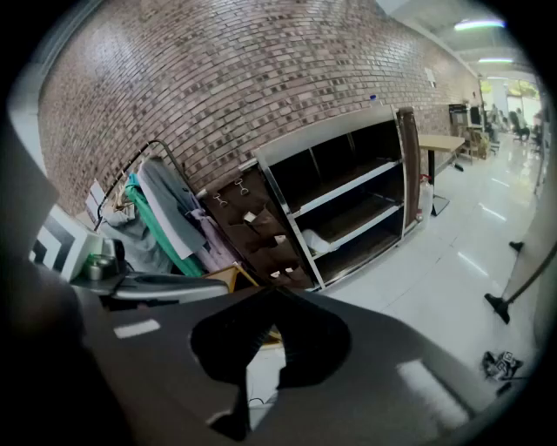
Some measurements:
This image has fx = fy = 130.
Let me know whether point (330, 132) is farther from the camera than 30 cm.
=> yep
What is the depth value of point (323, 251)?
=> ~71.3 cm
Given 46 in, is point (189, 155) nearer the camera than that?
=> yep
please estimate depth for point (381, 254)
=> ~83.0 cm
